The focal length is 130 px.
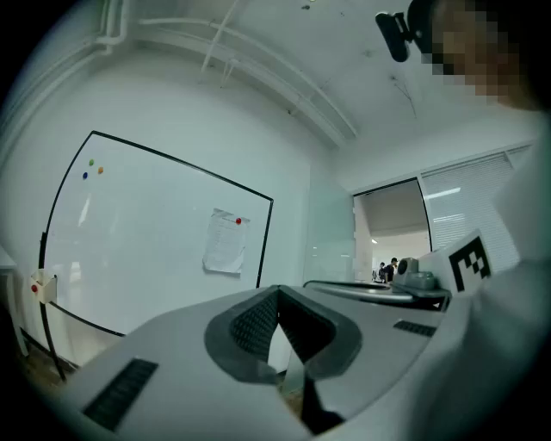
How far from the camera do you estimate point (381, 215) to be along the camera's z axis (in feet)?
7.179

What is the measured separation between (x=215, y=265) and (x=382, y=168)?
2.125 meters

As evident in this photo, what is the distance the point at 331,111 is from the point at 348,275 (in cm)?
234.0

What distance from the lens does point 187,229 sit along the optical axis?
0.518 m

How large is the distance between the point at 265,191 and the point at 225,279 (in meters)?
0.849

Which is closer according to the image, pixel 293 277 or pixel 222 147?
pixel 222 147

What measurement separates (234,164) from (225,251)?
790mm

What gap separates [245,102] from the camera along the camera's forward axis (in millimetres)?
1252

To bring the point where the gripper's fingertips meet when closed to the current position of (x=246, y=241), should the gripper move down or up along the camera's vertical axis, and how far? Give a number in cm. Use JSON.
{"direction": "down", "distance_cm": 6.0}

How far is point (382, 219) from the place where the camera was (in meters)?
2.208

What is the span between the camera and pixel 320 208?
1.217 m

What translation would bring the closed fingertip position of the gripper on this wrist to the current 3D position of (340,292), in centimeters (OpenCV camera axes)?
(5.0, 1.2, -0.7)

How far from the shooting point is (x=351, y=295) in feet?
0.307

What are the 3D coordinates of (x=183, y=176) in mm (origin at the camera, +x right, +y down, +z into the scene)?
(-453, -217, 535)

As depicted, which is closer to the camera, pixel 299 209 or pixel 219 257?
pixel 219 257

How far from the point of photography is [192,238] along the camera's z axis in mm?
526

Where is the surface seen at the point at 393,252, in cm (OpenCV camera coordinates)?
(247.6, 68.2, 216.0)

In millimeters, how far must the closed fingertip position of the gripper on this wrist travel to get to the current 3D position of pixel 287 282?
1183

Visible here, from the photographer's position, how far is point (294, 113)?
1732 mm

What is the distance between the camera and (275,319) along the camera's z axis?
3.77 inches

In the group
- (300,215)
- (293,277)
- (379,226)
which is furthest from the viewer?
(379,226)

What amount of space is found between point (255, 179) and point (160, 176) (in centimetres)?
78.7

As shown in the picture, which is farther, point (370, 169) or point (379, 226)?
point (379, 226)

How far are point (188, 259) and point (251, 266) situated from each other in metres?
0.323

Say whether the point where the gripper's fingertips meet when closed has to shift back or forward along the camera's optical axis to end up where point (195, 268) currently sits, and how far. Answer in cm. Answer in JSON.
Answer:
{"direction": "forward", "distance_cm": 39.9}

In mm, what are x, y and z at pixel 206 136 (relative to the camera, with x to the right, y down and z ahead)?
(-605, -722, 917)

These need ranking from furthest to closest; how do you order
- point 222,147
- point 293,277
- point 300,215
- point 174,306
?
point 300,215, point 293,277, point 222,147, point 174,306
